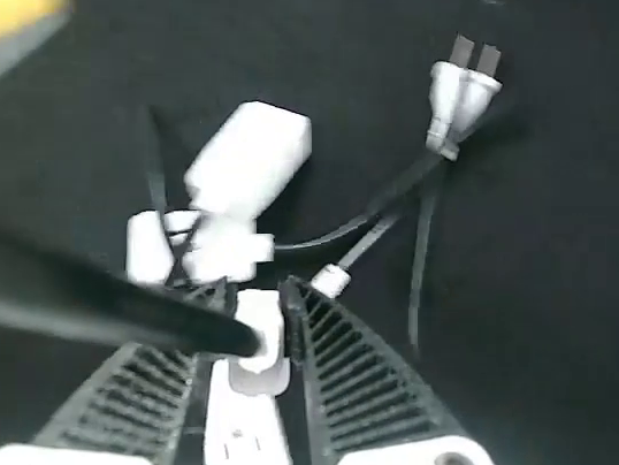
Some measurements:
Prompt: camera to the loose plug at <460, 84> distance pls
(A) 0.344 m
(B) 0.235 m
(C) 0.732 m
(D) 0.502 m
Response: (B)

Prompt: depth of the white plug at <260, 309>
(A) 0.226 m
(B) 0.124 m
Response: (B)

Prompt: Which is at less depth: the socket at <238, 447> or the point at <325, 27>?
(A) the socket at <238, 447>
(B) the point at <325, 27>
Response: (A)

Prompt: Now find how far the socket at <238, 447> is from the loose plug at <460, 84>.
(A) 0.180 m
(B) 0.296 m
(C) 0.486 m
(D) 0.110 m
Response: (A)

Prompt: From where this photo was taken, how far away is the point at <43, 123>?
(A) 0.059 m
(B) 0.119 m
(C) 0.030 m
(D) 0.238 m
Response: (D)

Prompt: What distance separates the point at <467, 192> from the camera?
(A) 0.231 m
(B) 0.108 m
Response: (A)

